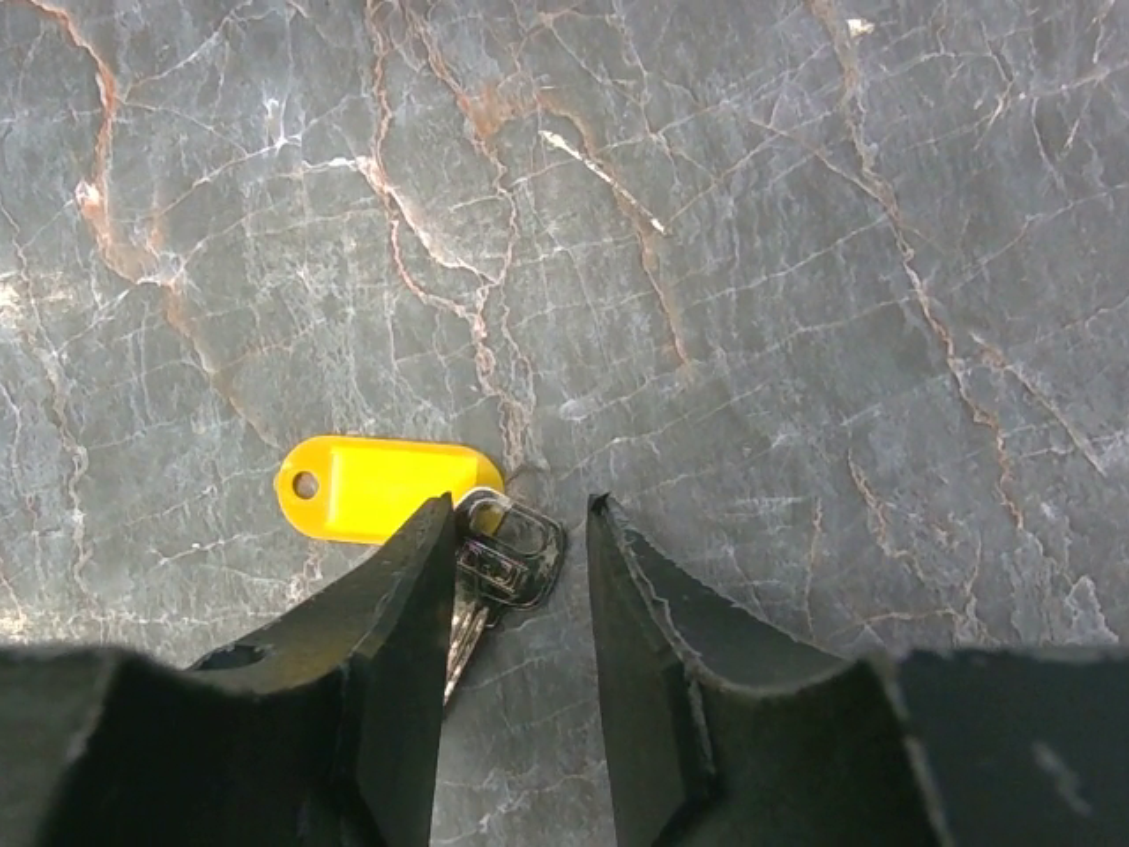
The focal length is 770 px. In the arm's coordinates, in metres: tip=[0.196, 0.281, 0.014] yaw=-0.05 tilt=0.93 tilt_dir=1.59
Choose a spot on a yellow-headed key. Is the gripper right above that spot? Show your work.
Yellow-headed key: at (385, 486)
Where the gripper would land: (522, 510)
Offset right in the picture ≈ -0.028 m
Offset up in the picture ≈ 0.006 m
Picture right, in the arm's axes = (cos(yaw), sin(yaw)) = (cos(-0.05), sin(-0.05)) = (0.999, -0.050)
Picture up, in the arm's axes = (-sin(yaw), cos(yaw)) = (0.050, 0.999)
Move = offset right * picture right + offset up * picture up = -0.028 * (0.999, -0.050) + 0.006 * (0.050, 0.999) = (-0.028, 0.007) m
Target = tip + move = (0.196, 0.281) + (-0.028, 0.007) = (0.168, 0.288) m
Length of the move = sqrt((-0.028)^2 + 0.007^2) = 0.029 m
Lined up (within 0.02 m)? 0.029 >= 0.02, so no
